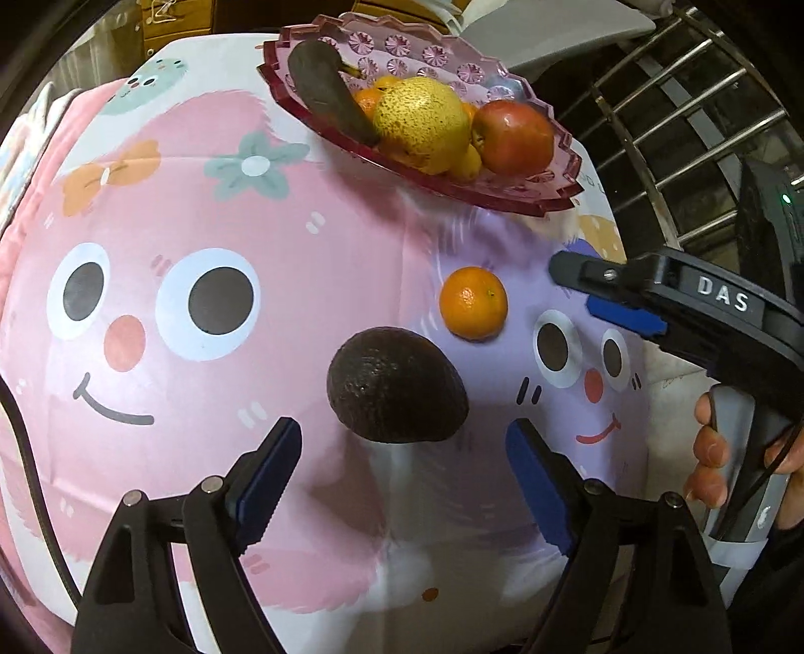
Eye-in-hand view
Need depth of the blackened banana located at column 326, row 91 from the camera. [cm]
13.2 cm
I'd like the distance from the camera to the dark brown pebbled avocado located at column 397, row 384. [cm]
12.8 cm
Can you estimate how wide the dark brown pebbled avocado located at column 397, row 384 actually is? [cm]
6.5 cm
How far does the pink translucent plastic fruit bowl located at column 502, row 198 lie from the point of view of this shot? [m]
0.155 m
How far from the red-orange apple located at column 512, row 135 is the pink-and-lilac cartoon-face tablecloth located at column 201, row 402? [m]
0.260 m
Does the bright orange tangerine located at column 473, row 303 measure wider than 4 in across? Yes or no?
no
